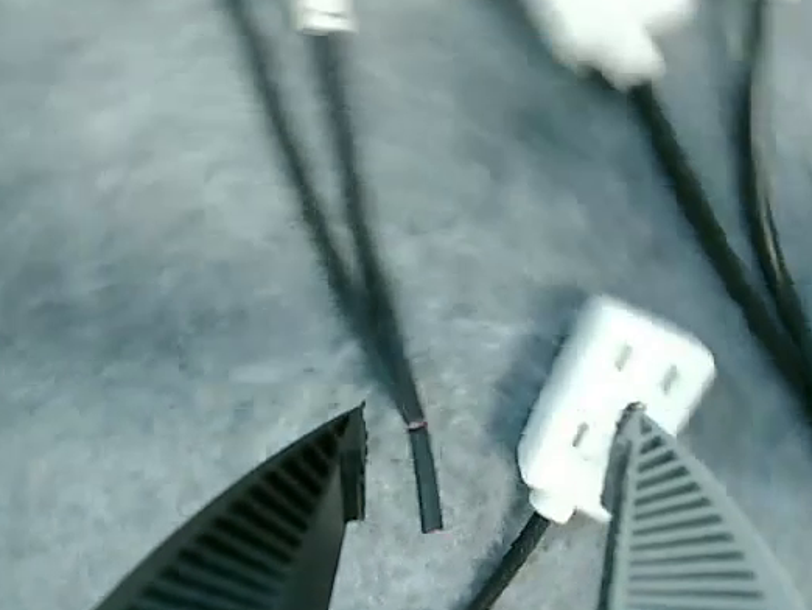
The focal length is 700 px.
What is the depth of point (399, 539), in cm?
21.2
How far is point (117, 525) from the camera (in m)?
0.240
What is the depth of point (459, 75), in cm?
19.1
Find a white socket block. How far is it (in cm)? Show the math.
Position in the image: (623, 358)
Edge pixels: (553, 521), (661, 319)
Size in pixels = √((661 - 553)² + (521 - 319)²) = 229 px
True size ≈ 6.2 cm
Depth = focal length × true size / size in pixels = 700 × 6.2 / 229 = 19.0 cm
